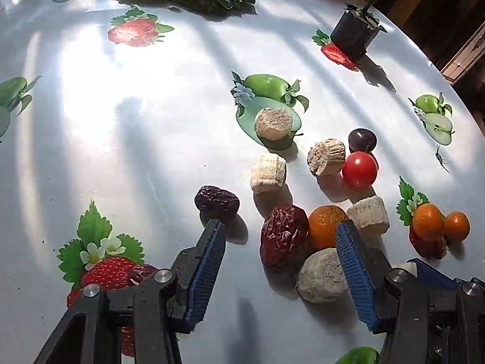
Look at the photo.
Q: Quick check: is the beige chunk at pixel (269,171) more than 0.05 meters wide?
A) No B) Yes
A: A
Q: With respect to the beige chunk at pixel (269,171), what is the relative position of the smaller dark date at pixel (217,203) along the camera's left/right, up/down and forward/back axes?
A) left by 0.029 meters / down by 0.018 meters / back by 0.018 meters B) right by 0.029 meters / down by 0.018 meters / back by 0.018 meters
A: A
